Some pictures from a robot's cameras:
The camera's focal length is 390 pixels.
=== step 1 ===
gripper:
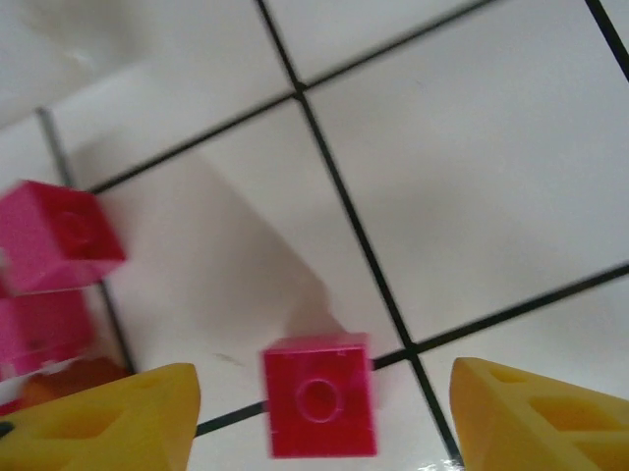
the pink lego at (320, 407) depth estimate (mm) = 113
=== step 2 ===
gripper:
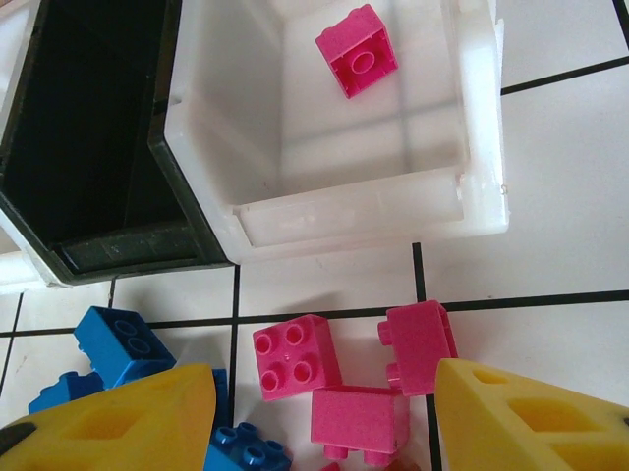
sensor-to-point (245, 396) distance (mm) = 196
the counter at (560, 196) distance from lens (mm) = 162
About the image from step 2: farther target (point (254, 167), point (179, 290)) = point (179, 290)
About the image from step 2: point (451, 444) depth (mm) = 83
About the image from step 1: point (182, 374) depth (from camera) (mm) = 84
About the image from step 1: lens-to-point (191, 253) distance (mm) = 145
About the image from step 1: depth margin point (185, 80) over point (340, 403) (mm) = 37
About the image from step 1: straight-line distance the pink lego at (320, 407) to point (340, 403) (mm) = 6
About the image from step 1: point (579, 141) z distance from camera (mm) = 125
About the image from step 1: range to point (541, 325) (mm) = 123
